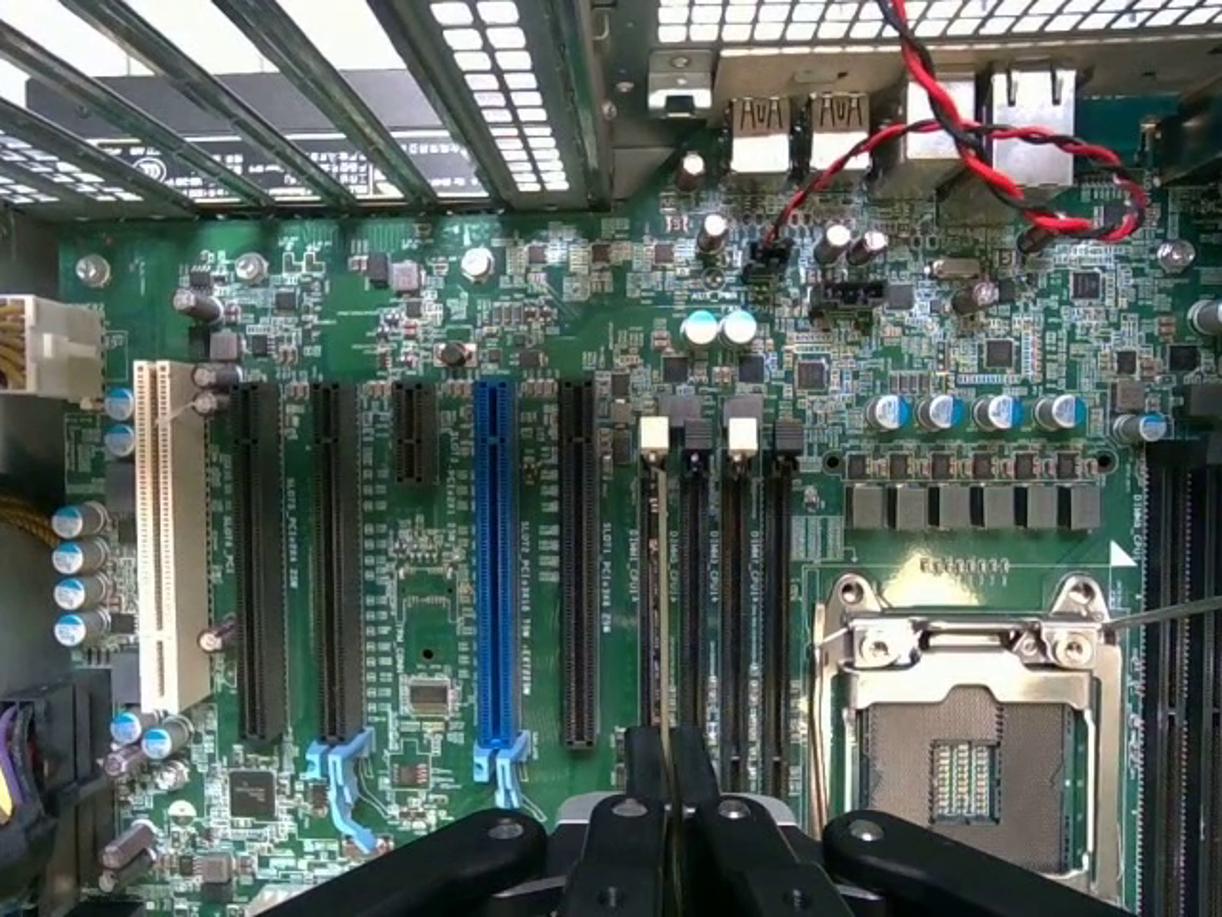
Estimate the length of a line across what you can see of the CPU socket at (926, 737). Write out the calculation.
Actual size: about 7.7 cm
Edges: (812, 737), (1123, 737)
Size in pixels = 1123 - 812 = 311 px
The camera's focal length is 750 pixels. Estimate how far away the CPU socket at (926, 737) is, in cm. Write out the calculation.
Depth = focal length * actual size / size in pixels = 750 * 7.7 / 311 = 18.6 cm
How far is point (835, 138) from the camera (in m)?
0.169
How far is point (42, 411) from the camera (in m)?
0.190
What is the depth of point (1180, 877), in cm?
18.4
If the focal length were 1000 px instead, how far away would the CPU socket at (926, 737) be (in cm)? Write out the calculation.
Depth = focal length * actual size / size in pixels = 1000 * 7.7 / 311 = 24.8 cm
